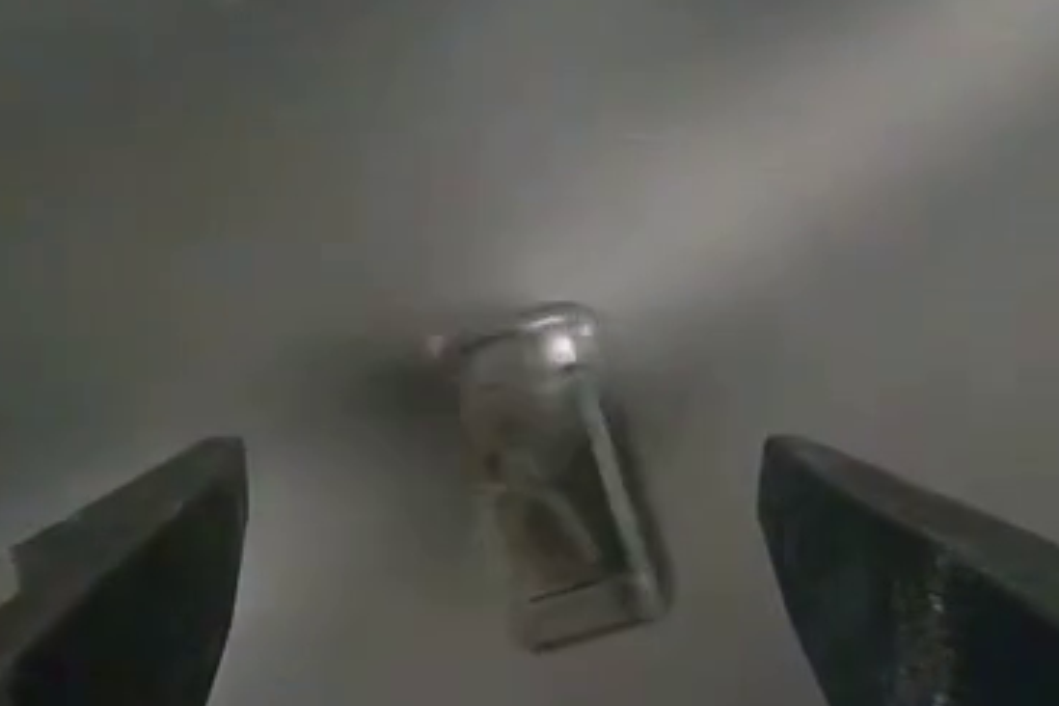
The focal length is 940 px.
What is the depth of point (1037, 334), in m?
0.250
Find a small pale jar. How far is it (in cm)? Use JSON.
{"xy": [551, 475], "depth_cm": 24.7}
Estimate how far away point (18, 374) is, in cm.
24.5
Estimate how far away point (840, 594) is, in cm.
8.9
